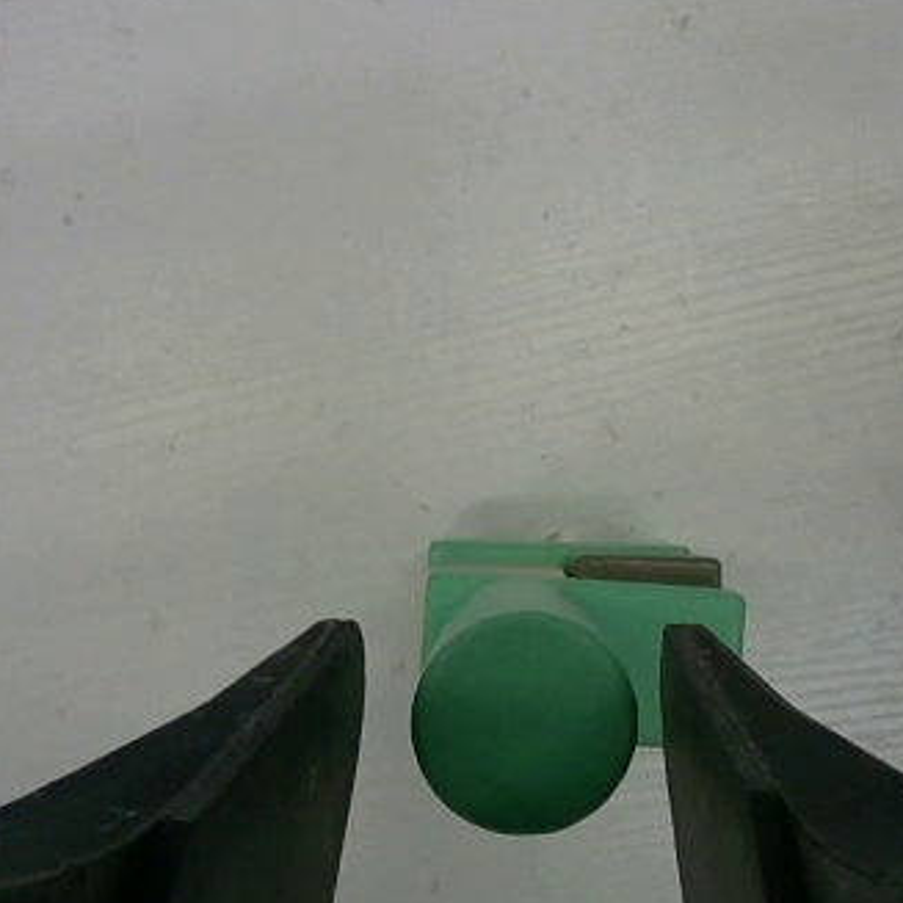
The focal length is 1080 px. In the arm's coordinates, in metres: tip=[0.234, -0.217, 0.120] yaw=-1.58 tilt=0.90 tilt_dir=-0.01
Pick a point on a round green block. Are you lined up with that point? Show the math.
Round green block: pixel (526, 708)
Going straight down, the gripper lands at: (499, 699)
Error right in the image ~ 0.004 m
Error up in the image ~ 0.000 m
Image right, in the arm's axes = (cos(yaw), sin(yaw)) = (cos(-1.58), sin(-1.58)) = (-0.009, -1.000)
Image up, in the arm's axes = (-sin(yaw), cos(yaw)) = (1.000, -0.009)
Move = error right * image right + error up * image up = 0.004 * (-0.009, -1.000) + 0.000 * (1.000, -0.009) = (0.000, -0.004) m
Target = tip + move = (0.234, -0.217) + (0.000, -0.004) = (0.234, -0.221) m
Distance to move = sqrt(0.000**2 + (-0.004)**2) = 0.004 m
Lined up (within 0.02 m)? 0.004 < 0.02, so yes
